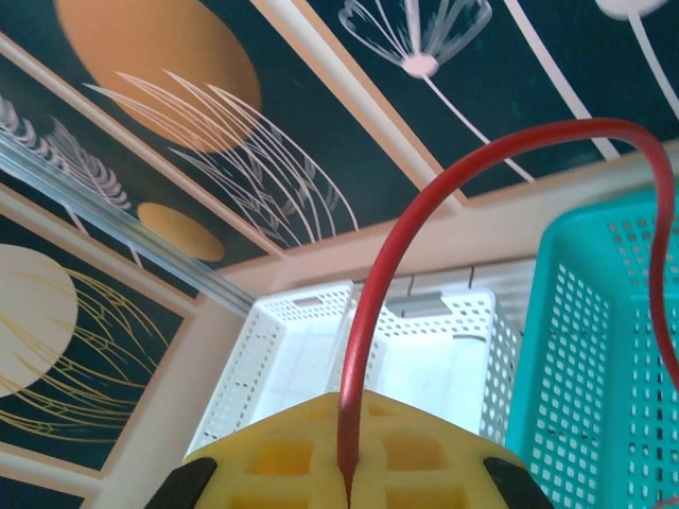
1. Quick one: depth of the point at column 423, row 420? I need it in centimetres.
7.5cm
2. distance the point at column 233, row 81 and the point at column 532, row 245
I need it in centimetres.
38.4cm
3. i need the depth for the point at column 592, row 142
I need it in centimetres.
36.3cm
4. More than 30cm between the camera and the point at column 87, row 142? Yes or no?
Yes
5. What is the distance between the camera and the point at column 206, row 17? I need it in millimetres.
380mm
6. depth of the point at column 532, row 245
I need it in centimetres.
49.7cm
